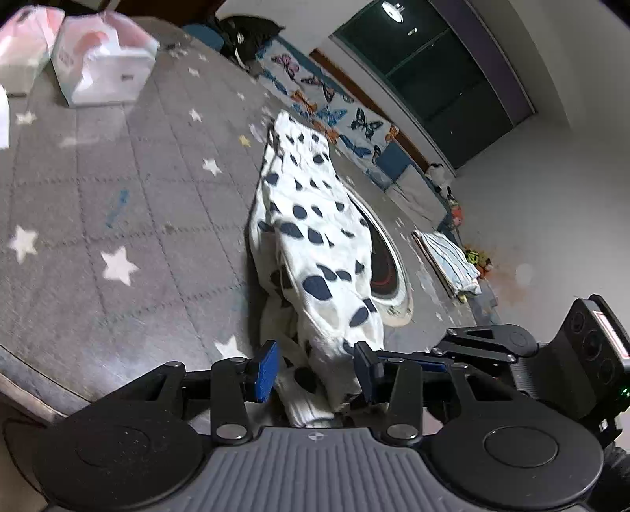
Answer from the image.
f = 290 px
Prompt: Which is closer to the camera if you compare the grey star-patterned table located at 118,205 and the point at 113,441?
Response: point at 113,441

Prompt: Compute the depth of the round induction hob located at 386,264 in camera coordinates. I need it in m. Number only.
Response: 0.48

Prompt: Okay, how far behind the point at 198,68 does the point at 519,235 sit (m)? Number only.
Response: 1.69

Prompt: The point at 555,228: less than 0.9 m from camera? Yes or no?
Response: No

Prompt: Judge whether the point at 437,73 lies more than 1 m away from the camera. Yes or no?
Response: Yes

Prompt: Please give distance of the round induction hob located at 386,264 from the grey star-patterned table located at 118,205. I need it in m. Number only.
Response: 0.41

Prompt: What's the distance to the point at 411,46 from the camera position (m)? Number only.
Response: 2.10

